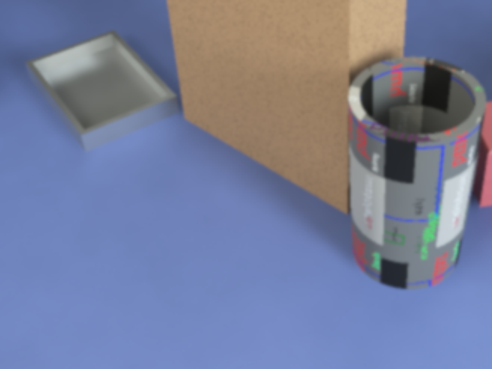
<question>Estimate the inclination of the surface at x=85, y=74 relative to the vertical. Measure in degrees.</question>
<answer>90°</answer>
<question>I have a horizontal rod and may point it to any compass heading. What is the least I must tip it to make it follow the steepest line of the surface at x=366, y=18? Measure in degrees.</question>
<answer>90°</answer>
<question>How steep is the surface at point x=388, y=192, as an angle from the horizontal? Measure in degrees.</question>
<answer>88°</answer>
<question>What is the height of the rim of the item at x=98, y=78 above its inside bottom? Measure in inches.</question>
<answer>0.3 inches</answer>
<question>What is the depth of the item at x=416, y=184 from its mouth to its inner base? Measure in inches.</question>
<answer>3.0 inches</answer>
